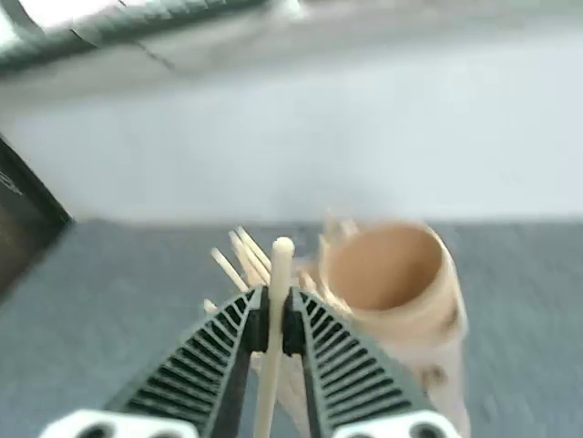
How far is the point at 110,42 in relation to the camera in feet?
1.363

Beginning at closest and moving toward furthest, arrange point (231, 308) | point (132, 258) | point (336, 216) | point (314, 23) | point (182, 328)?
point (231, 308) → point (314, 23) → point (182, 328) → point (336, 216) → point (132, 258)

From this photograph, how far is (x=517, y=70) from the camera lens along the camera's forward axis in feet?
1.188

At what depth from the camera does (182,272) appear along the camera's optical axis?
1.869 ft

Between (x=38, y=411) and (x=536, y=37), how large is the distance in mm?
627

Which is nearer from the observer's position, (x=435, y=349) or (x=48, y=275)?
(x=435, y=349)

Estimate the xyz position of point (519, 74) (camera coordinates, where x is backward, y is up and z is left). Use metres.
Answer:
(-0.364, 0.128, -0.192)

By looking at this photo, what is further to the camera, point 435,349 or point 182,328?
point 182,328

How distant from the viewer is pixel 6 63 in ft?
1.539

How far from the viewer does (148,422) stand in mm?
73

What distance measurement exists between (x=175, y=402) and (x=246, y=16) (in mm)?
370

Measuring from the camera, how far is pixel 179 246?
0.613 meters

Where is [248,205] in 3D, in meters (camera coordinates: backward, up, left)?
(-0.588, 0.020, 0.077)

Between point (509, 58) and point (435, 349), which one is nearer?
point (435, 349)

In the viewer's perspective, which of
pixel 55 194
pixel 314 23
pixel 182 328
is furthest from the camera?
pixel 55 194

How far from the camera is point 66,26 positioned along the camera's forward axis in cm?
44.5

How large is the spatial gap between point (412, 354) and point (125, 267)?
49.7 centimetres

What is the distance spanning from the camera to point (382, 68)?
39.4 cm

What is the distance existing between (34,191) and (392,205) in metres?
0.573

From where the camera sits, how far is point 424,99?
0.406 m

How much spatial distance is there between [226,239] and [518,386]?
0.400 m

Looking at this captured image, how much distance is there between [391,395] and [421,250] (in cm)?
18.7

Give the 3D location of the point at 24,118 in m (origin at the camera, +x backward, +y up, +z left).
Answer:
(-0.579, 0.143, 0.391)
